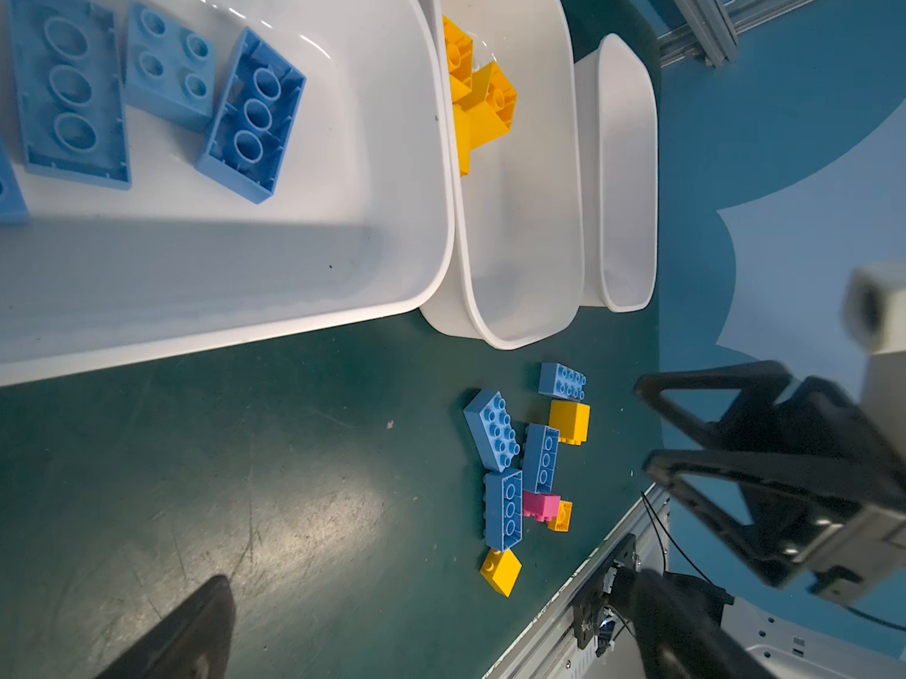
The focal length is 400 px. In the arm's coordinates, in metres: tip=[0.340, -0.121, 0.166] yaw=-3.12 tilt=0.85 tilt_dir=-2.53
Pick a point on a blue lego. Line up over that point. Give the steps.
Blue lego: pixel (64, 31)
Going straight down, the gripper lands at: (218, 451)
Gap right in the picture ~ -0.056 m
Gap up in the picture ~ 0.163 m
Picture right, in the arm's axes = (cos(yaw), sin(yaw)) = (cos(-3.12), sin(-3.12)) = (-1.000, -0.022)
Picture up, in the arm's axes = (-sin(yaw), cos(yaw)) = (0.022, -1.000)
Move = gap right * picture right + gap up * picture up = -0.056 * (-1.000, -0.022) + 0.163 * (0.022, -1.000) = (0.060, -0.162) m
New position = tip + move = (0.340, -0.121) + (0.060, -0.162) = (0.400, -0.283) m
Length of the move = sqrt(0.060**2 + (-0.162)**2) = 0.173 m
Lined up before moving (within 0.02 m)? 0.173 >= 0.02, so no
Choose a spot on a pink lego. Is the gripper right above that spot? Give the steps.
Pink lego: pixel (539, 504)
Going straight down, the gripper lands at: (218, 451)
Gap right in the picture ~ 0.285 m
Gap up in the picture ~ -0.097 m
Picture right, in the arm's axes = (cos(yaw), sin(yaw)) = (cos(-3.12), sin(-3.12)) = (-1.000, -0.022)
Picture up, in the arm's axes = (-sin(yaw), cos(yaw)) = (0.022, -1.000)
Move = gap right * picture right + gap up * picture up = 0.285 * (-1.000, -0.022) + (-0.097) * (0.022, -1.000) = (-0.287, 0.091) m
New position = tip + move = (0.340, -0.121) + (-0.287, 0.091) = (0.053, -0.030) m
Length of the move = sqrt((-0.287)**2 + 0.091**2) = 0.301 m
Lined up (within 0.02 m)? 0.301 >= 0.02, so no
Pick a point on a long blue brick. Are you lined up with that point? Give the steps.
Long blue brick: pixel (504, 484)
Going straight down, the gripper lands at: (218, 451)
Gap right in the picture ~ 0.225 m
Gap up in the picture ~ -0.065 m
Picture right, in the arm's axes = (cos(yaw), sin(yaw)) = (cos(-3.12), sin(-3.12)) = (-1.000, -0.022)
Picture up, in the arm's axes = (-sin(yaw), cos(yaw)) = (0.022, -1.000)
Move = gap right * picture right + gap up * picture up = 0.225 * (-1.000, -0.022) + (-0.065) * (0.022, -1.000) = (-0.226, 0.060) m
New position = tip + move = (0.340, -0.121) + (-0.226, 0.060) = (0.114, -0.061) m
Length of the move = sqrt((-0.226)**2 + 0.060**2) = 0.234 m
Lined up (within 0.02 m)? 0.234 >= 0.02, so no
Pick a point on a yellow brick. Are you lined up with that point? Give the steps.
Yellow brick: pixel (500, 567)
Going straight down, the gripper lands at: (218, 451)
Gap right in the picture ~ 0.234 m
Gap up in the picture ~ -0.142 m
Picture right, in the arm's axes = (cos(yaw), sin(yaw)) = (cos(-3.12), sin(-3.12)) = (-1.000, -0.022)
Picture up, in the arm's axes = (-sin(yaw), cos(yaw)) = (0.022, -1.000)
Move = gap right * picture right + gap up * picture up = 0.234 * (-1.000, -0.022) + (-0.142) * (0.022, -1.000) = (-0.237, 0.137) m
New position = tip + move = (0.340, -0.121) + (-0.237, 0.137) = (0.103, 0.016) m
Length of the move = sqrt((-0.237)**2 + 0.137**2) = 0.274 m
Lined up (within 0.02 m)? 0.274 >= 0.02, so no
